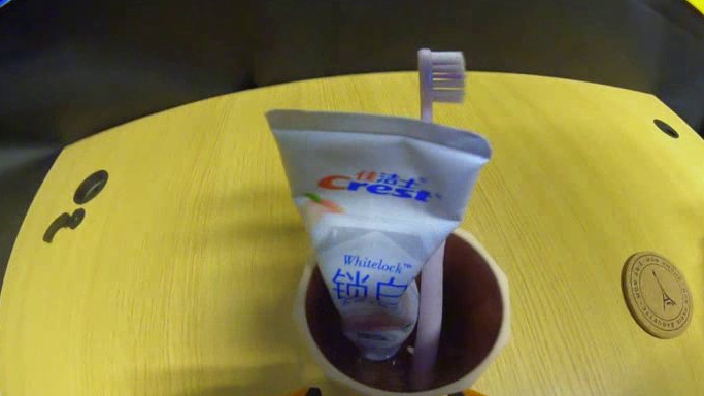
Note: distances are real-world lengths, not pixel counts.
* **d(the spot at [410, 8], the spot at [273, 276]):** 325 millimeters
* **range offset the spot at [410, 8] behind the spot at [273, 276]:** 74 millimeters
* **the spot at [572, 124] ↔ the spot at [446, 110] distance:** 169 millimeters
